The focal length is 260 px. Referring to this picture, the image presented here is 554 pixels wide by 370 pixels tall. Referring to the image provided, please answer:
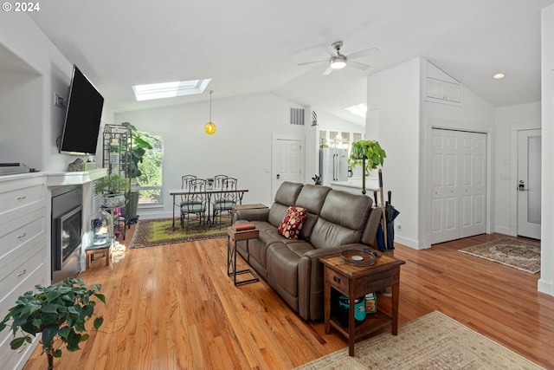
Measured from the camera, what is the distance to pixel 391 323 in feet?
6.83

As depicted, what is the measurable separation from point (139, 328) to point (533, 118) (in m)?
6.81

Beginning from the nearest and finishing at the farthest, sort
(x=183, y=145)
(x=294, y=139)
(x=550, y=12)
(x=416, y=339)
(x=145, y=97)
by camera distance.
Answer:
1. (x=416, y=339)
2. (x=550, y=12)
3. (x=145, y=97)
4. (x=183, y=145)
5. (x=294, y=139)

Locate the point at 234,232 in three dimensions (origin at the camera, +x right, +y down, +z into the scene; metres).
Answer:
(-0.49, 0.54, 2.93)

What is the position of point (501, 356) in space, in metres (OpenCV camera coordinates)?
(1.60, 1.22, 1.85)

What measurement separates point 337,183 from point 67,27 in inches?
171

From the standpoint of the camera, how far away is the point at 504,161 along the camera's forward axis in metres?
5.12

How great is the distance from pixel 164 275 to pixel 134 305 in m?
0.66

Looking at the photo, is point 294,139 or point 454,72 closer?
point 454,72

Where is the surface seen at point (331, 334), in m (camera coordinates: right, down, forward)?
(0.44, 1.21, 2.11)

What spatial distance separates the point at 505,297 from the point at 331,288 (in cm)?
205

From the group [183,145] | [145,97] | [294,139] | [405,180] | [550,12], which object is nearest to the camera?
[550,12]

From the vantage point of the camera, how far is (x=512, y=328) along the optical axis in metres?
2.18

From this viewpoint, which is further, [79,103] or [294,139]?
[294,139]

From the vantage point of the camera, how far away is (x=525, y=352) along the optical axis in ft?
6.24

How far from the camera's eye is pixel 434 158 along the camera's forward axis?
174 inches

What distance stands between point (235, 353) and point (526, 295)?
3054 millimetres

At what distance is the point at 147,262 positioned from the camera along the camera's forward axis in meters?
3.63

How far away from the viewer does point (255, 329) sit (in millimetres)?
2160

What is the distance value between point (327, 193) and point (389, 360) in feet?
5.82

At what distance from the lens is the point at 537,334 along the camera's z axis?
211cm

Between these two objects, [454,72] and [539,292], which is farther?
[454,72]

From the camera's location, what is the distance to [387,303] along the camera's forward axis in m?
2.55
